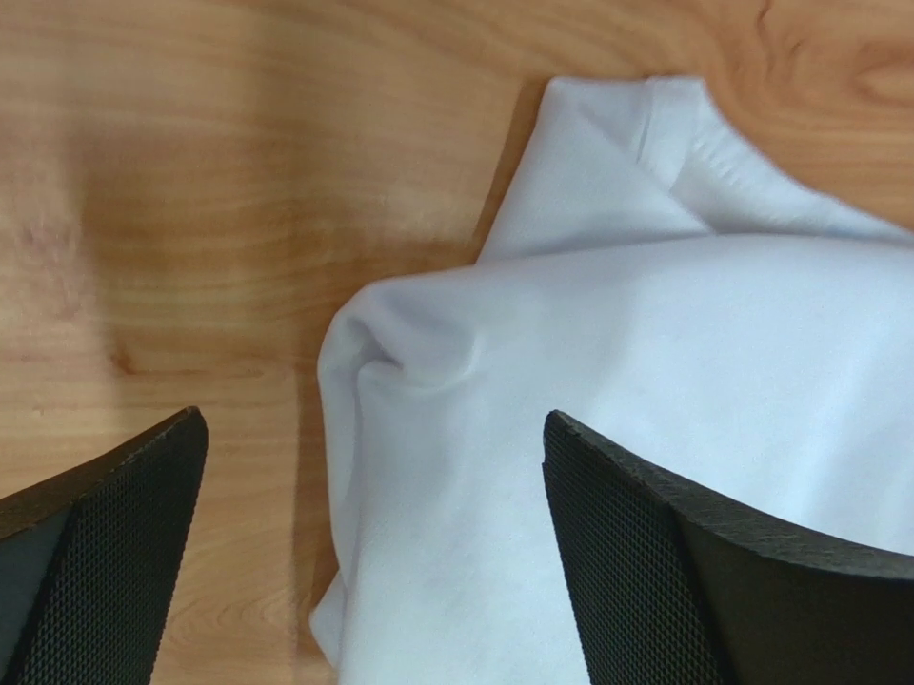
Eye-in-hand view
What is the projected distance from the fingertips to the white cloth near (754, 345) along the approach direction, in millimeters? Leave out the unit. 38
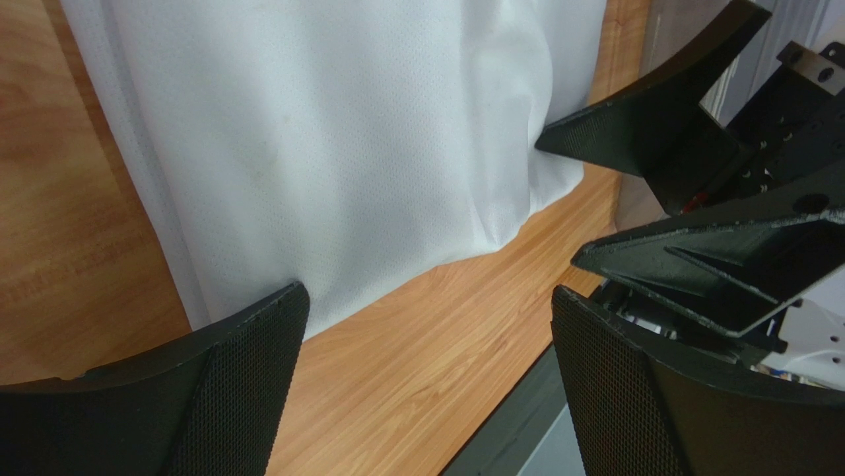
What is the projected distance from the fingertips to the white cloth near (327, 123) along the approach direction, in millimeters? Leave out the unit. 36
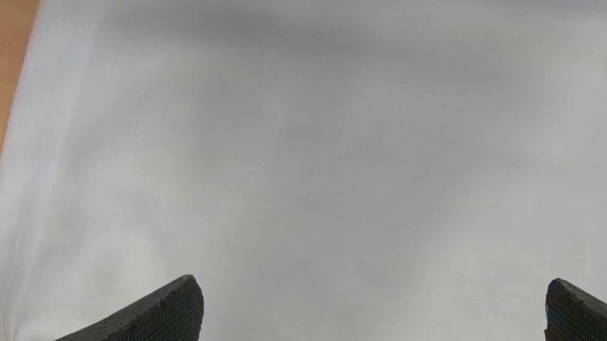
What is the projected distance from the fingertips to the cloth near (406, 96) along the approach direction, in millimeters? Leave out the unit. 105
